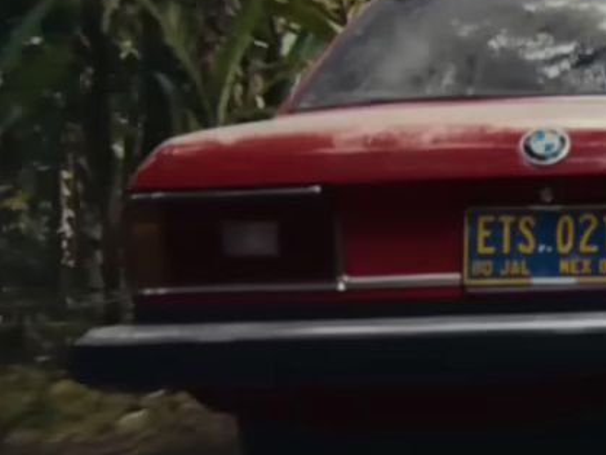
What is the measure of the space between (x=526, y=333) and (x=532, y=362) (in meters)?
0.06

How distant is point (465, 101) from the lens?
13.7ft

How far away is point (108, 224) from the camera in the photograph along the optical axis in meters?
8.10

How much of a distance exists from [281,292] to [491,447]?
1686 millimetres

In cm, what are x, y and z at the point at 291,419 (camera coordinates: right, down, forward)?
(-2, 40, 383)

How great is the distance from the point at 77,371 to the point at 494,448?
1778mm

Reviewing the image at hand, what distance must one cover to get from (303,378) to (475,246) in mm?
422

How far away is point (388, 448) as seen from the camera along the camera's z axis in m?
4.72

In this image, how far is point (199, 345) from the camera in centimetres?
357

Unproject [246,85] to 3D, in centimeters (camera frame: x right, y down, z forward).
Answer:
(-28, -72, 941)

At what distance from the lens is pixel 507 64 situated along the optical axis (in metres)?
4.44

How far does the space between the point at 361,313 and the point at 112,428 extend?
2896 millimetres

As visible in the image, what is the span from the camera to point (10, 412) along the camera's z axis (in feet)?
21.4

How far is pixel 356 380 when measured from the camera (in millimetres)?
3485

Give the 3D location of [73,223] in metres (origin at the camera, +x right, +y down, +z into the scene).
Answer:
(-1.27, -0.02, 10.59)

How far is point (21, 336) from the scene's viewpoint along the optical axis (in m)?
7.68

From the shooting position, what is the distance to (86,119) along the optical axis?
7.97 m

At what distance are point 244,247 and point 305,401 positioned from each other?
1.15 ft
